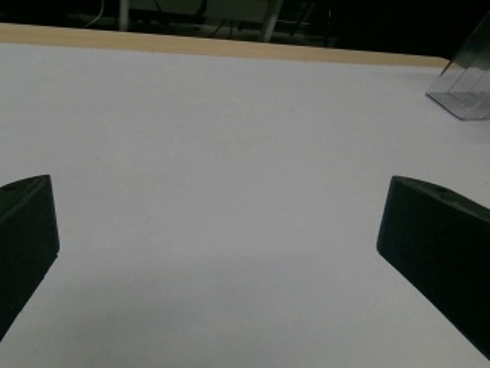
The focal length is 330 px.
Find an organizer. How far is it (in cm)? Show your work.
Pixel: (480, 85)
Edge pixels: (473, 32), (473, 118)
Apparent size = 118 - 32 = 86 px
Actual size ~ 9.7 cm
Distance = focal length * actual size / apparent size = 330 * 9.7 / 86 = 37.2 cm
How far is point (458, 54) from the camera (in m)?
0.390
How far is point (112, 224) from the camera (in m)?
0.196
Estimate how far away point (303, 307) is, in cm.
18.3
